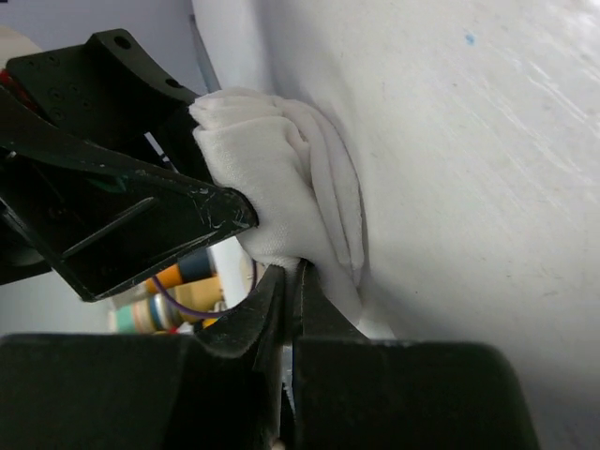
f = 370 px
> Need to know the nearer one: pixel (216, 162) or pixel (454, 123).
Pixel (454, 123) is closer.
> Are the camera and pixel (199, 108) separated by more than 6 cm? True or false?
true
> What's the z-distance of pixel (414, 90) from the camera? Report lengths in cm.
Estimated at 7.8 cm.
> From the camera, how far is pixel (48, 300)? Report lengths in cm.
Looks like 220.0 cm.
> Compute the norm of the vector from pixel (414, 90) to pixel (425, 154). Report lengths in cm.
Estimated: 1.4 cm.
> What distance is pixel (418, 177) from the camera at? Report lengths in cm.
Pixel (418, 177) sits about 8.6 cm away.
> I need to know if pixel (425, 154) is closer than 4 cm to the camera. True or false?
false
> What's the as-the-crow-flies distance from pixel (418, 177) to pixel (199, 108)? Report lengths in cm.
Close to 8.6 cm.
